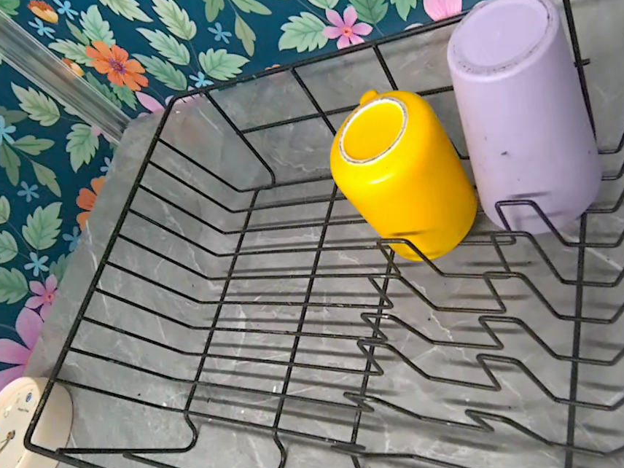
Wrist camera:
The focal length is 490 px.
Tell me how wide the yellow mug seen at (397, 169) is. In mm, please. 73 millimeters or so.
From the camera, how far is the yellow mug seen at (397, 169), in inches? It's roughly 12.2 inches from the lens.
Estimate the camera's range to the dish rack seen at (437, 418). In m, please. It's roughly 0.338 meters from the lens.
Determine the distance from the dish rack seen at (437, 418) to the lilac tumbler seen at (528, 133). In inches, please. That's roughly 7.2 inches.
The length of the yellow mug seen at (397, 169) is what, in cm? Approximately 11.7 centimeters.
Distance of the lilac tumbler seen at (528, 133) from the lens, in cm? 27.9 centimeters.
